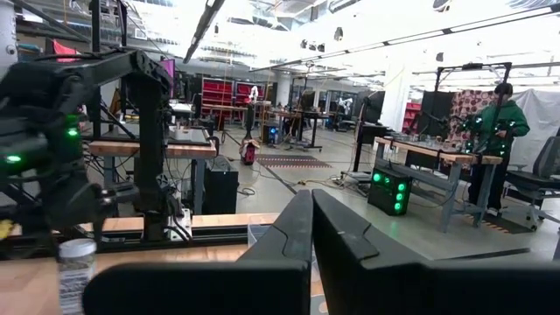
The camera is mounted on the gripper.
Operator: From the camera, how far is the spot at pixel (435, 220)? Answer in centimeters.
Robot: 338.6
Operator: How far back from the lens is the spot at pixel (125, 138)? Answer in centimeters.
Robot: 190.8
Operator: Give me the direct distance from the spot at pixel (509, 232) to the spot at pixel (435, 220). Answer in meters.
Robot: 0.812
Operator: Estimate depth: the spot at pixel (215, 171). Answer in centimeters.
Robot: 241.7
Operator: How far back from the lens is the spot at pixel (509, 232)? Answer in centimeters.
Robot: 325.9
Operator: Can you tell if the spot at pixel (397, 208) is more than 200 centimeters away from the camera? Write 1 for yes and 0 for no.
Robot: 1
